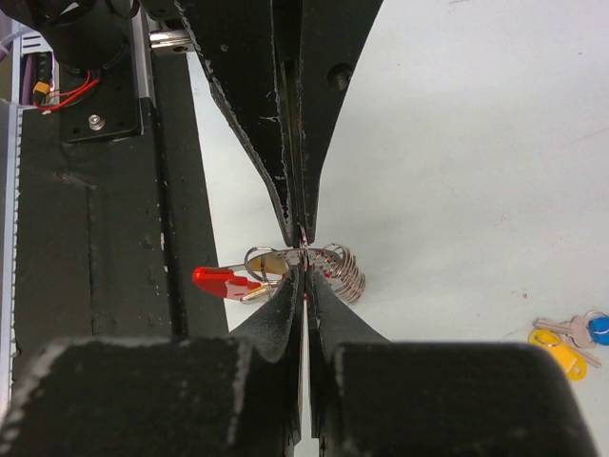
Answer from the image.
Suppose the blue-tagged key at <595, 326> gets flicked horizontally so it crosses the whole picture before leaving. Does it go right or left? left
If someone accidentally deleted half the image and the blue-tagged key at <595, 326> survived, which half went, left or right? left
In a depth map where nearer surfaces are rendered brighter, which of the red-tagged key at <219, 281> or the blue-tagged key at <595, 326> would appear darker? the blue-tagged key
